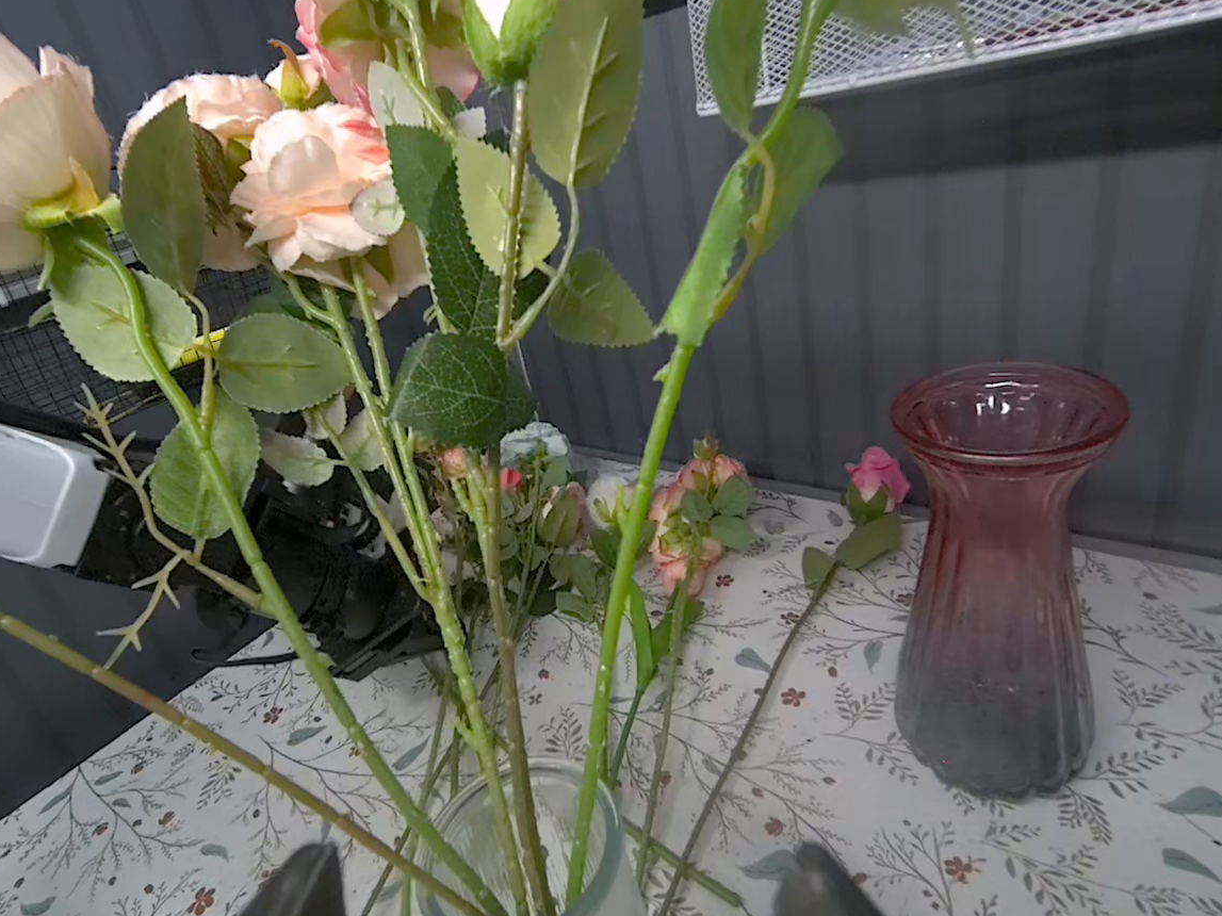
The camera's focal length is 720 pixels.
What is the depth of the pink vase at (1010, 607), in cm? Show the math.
True size ≈ 22.2 cm
Edges: (1010, 363), (1010, 796)
Apparent size = 796 - 363 = 433 px
Distance from the camera = focal length × true size / apparent size = 720 × 22.2 / 433 = 36.9 cm
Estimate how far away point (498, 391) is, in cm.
20.9
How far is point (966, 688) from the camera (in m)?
0.385
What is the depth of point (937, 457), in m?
0.336
